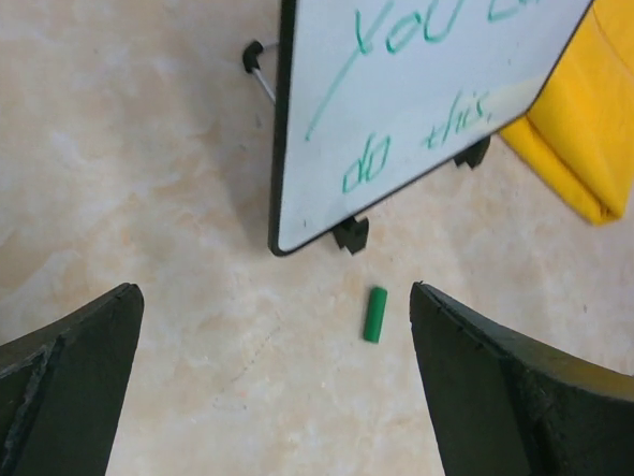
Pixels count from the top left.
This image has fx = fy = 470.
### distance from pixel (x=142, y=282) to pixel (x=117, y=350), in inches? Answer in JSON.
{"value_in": 6.7}

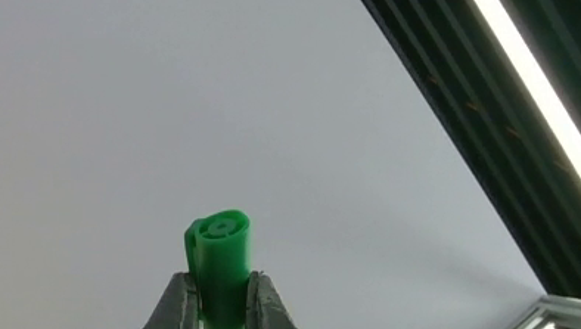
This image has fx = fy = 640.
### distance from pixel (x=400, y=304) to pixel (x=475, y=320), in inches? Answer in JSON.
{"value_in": 4.9}

